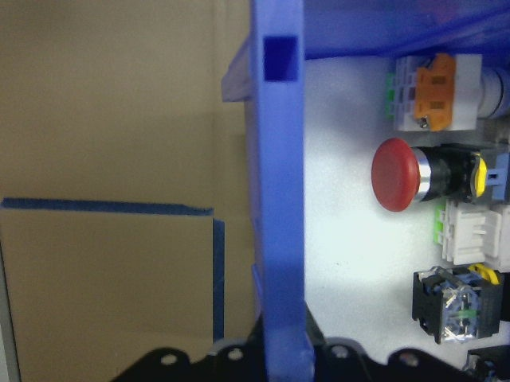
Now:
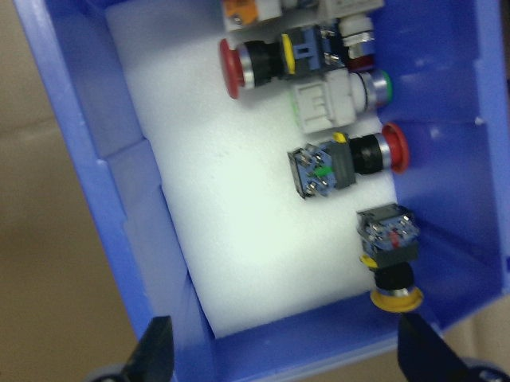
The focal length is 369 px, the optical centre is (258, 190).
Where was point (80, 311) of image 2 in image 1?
[86, 99]
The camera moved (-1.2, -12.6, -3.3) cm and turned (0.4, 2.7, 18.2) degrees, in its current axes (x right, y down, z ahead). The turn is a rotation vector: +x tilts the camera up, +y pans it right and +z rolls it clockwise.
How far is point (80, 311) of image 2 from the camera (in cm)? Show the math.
Same point in image 1: (86, 99)
Lens distortion: small
Without the rotation = (86, 99) rotated by (-0.4, -2.7, -18.2) degrees = (45, 162)
Parallax in y = 162 - 311 = -149 px
Pixels from centre = 162 - 190 = -28 px
Depth = (focal length * move down - pixels from centre * move ahead) / parallax = (369 * (-12.6) - (-28) * (-3.3)) / (-149) = (-4649.4 - 92.4) / (-149) = -4741.8 / (-149) = 31.8 cm
